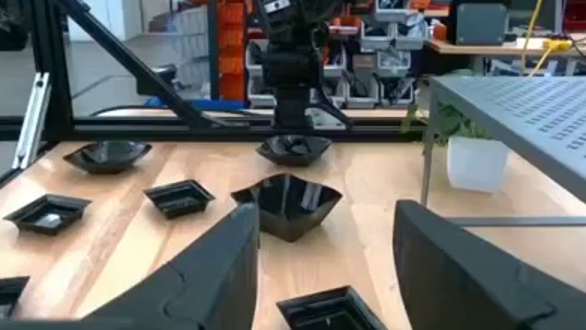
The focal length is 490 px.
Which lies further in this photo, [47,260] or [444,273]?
[47,260]

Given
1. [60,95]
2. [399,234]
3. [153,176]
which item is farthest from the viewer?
[60,95]

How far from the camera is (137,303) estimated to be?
62mm

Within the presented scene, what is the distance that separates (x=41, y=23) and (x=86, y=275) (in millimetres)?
440

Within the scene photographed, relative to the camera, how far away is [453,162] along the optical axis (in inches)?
22.85

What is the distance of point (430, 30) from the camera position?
2.38m

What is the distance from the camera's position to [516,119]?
0.33 m

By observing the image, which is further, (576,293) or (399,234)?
(399,234)

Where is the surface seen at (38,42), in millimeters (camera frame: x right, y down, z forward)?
(-375, -180, 687)

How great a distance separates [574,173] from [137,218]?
16.12 inches

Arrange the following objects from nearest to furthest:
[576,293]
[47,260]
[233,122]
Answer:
[576,293]
[47,260]
[233,122]

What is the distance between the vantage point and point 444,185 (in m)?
0.61

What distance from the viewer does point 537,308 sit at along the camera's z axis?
2.46 inches

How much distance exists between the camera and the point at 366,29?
224.9 cm

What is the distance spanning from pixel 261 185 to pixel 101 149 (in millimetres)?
265

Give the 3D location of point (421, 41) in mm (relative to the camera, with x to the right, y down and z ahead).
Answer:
(594, -575, 2239)

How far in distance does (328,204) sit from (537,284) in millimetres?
420

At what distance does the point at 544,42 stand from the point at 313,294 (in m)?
2.31

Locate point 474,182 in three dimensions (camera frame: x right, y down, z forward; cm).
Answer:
(21.4, 1.9, 58.6)

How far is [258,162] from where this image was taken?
2.198ft

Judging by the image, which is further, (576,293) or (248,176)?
(248,176)

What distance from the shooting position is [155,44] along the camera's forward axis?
16.481ft

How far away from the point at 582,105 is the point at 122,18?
5.25 m
